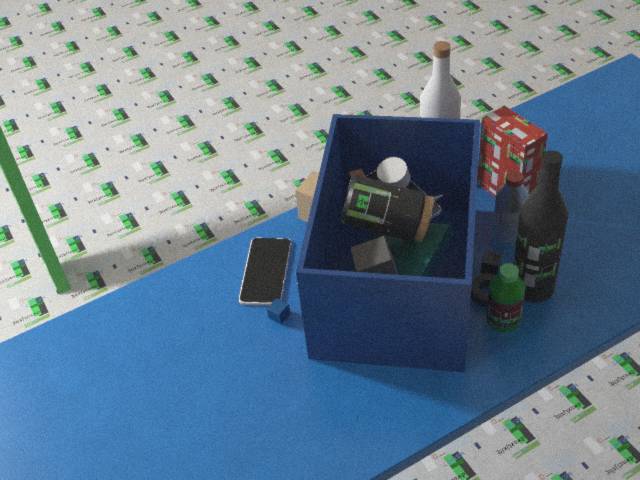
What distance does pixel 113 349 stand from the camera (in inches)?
59.34

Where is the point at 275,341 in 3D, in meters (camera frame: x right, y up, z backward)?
(-0.076, -0.174, -1.493)

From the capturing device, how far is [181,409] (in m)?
1.41

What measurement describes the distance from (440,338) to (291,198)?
1676mm

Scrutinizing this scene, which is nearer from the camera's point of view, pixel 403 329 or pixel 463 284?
pixel 463 284

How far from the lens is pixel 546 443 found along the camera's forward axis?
7.455 ft

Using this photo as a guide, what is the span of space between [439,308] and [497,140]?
43.1 centimetres

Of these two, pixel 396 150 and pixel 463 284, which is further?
pixel 396 150

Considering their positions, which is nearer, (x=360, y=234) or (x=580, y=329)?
(x=580, y=329)

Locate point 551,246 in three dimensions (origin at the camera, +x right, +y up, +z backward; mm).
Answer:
(374, -11, -1407)

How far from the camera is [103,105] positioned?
11.285ft

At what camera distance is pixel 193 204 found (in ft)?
9.86

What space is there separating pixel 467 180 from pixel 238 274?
0.46m

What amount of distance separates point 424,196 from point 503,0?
2577 mm

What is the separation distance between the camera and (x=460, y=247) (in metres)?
1.61

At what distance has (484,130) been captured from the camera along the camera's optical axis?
1.62m

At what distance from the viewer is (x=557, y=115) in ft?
6.08

